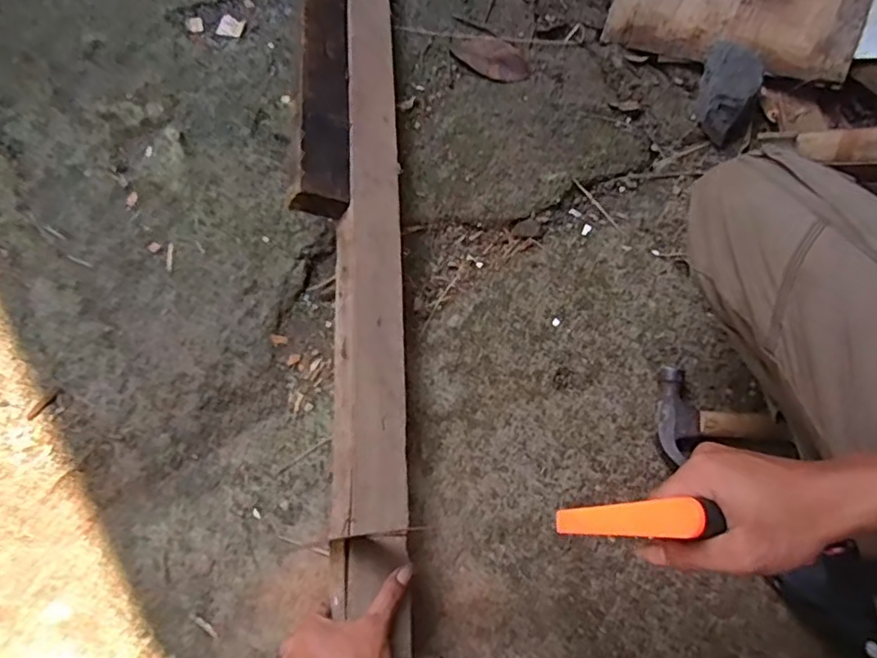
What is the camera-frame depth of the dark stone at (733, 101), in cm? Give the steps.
Edge pixels: (745, 46), (714, 146)
True span across the view ≈ 14.0 cm
Apparent span = √((745 - 714)² + (146 - 46)²) = 105 px
Focal length ≈ 610 px
Distance = focal length · true span / apparent span = 610 · 14.0 / 105 = 81.3 cm
